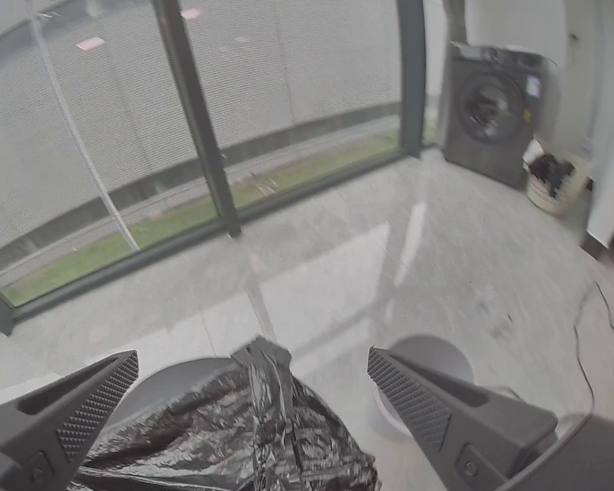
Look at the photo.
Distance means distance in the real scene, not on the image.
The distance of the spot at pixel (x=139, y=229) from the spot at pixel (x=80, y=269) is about 42 cm.
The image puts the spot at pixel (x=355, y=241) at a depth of 113 cm.
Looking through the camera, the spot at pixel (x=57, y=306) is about 84 cm away.
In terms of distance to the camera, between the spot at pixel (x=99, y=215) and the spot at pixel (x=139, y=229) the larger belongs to the spot at pixel (x=139, y=229).
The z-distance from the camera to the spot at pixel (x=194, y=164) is 101 cm.
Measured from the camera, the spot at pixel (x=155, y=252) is 107 cm away.
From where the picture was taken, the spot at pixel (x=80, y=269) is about 92 cm away.
